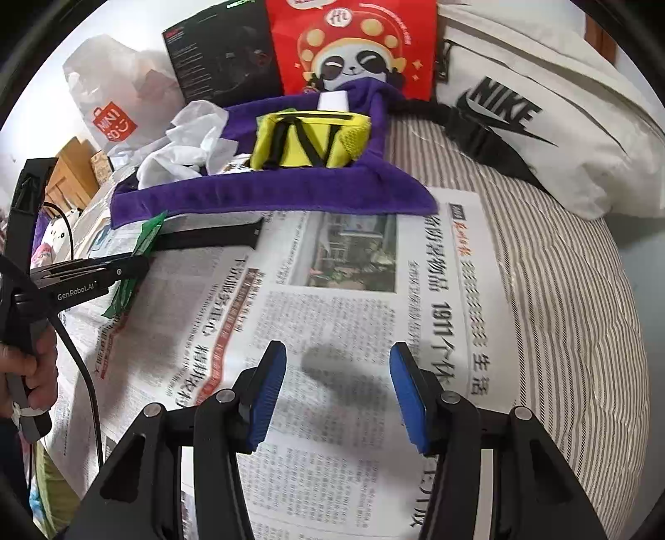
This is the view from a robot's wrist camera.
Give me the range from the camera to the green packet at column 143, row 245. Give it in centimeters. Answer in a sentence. Looking through the camera, the green packet at column 143, row 245 is about 19.2cm away.
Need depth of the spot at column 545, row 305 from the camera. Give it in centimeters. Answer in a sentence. Relative to the camera, the spot at column 545, row 305 sits at a depth of 14.6cm.
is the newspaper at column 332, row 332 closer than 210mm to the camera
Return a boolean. true
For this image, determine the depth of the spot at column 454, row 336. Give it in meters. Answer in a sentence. From where the picture was taken, the spot at column 454, row 336 is about 0.142m away.
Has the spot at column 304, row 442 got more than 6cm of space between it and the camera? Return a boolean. true
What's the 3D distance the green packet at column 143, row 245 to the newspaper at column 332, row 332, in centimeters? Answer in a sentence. The estimated distance from the newspaper at column 332, row 332 to the green packet at column 143, row 245 is 20.0cm.
